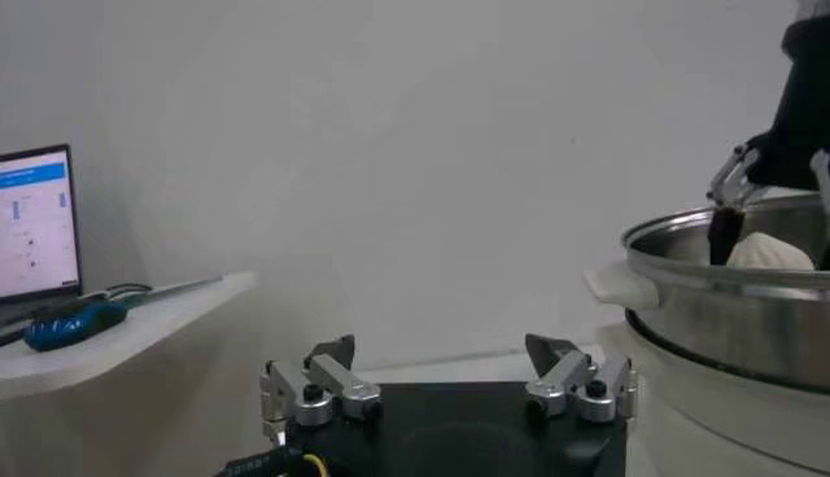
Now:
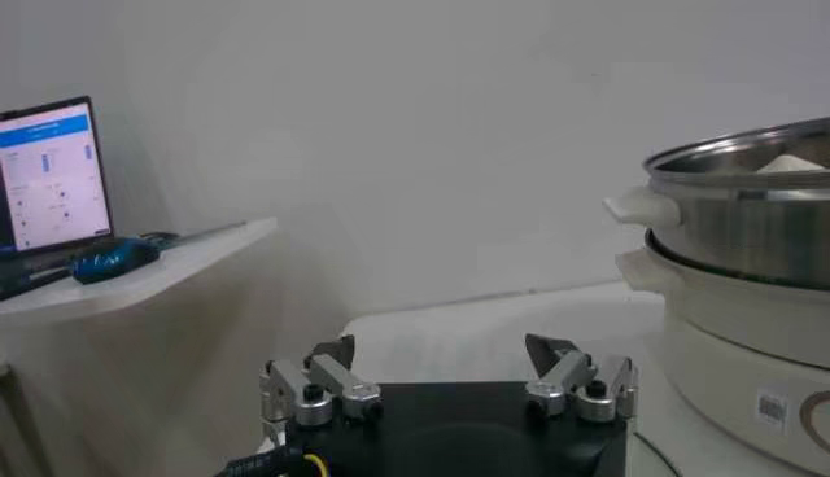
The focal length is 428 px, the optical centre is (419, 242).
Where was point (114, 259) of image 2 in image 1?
[75, 324]
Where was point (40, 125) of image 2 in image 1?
[14, 171]
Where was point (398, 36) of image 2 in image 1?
[384, 97]
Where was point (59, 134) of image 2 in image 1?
[32, 181]
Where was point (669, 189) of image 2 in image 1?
[648, 272]
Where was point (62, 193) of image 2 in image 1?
[31, 242]
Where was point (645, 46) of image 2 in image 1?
[621, 115]
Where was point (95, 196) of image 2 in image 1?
[65, 245]
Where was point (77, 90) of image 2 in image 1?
[57, 136]
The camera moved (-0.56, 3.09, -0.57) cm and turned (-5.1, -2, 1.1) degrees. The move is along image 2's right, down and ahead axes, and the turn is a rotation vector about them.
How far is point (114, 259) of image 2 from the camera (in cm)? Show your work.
In image 1: (75, 324)
Lens distortion: small
With the camera's turn undone = (75, 324) rotated by (5.1, 2, -1.1) degrees = (104, 290)
Disparity in y = 290 - 259 = 31 px
Pixels from centre = 290 - 242 = 48 px
Depth = (focal length · move down - pixels from centre · move ahead) / disparity = (428 · 3.09 - 48 · (-0.57)) / 31 = (1322.52 - (-27.36)) / 31 = 1349.88 / 31 = 43.5 cm
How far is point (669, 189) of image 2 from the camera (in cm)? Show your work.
In image 1: (648, 272)
Lens distortion: small
With the camera's turn undone = (648, 272) rotated by (5.1, 2, -1.1) degrees = (667, 229)
Disparity in y = 229 - 189 = 40 px
Pixels from centre = 229 - 242 = -13 px
Depth = (focal length · move down - pixels from centre · move ahead) / disparity = (428 · 3.09 - (-13) · (-0.57)) / 40 = (1322.52 - 7.41) / 40 = 1315.11 / 40 = 32.9 cm
